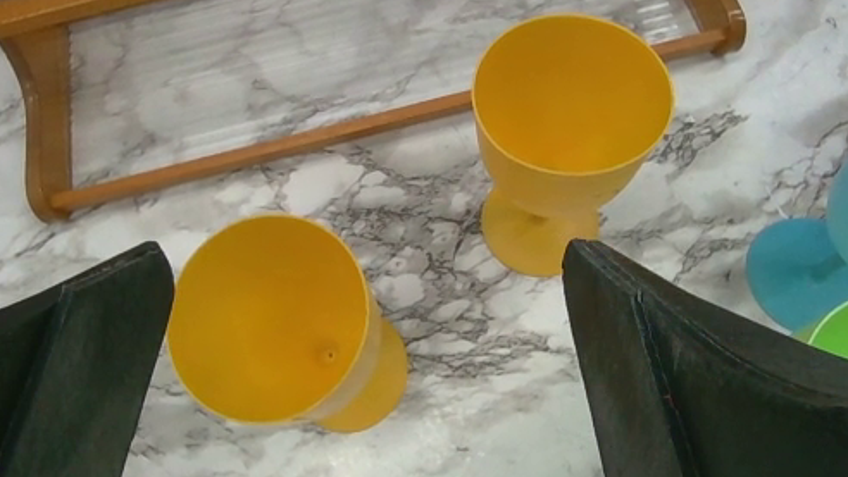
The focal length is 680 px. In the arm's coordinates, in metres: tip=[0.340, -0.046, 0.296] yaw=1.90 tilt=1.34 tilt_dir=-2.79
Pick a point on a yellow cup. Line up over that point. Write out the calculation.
Yellow cup: pixel (571, 90)
Where the gripper would land: (437, 416)
Offset right in the image: about 0.079 m
Offset up in the image: about 0.139 m
Image right, in the arm's axes = (cos(yaw), sin(yaw)) = (cos(1.90), sin(1.90)) = (-0.323, 0.946)
Image up, in the arm's axes = (-sin(yaw), cos(yaw)) = (-0.946, -0.323)
Move = offset right * image right + offset up * image up = 0.079 * (-0.323, 0.946) + 0.139 * (-0.946, -0.323) = (-0.157, 0.030) m
Goal = tip + move = (0.340, -0.046) + (-0.157, 0.030) = (0.183, -0.016) m
Distance to move = sqrt((-0.157)^2 + 0.030^2) = 0.160 m
Lined up before moving (within 0.02 m)? 0.160 >= 0.02, so no
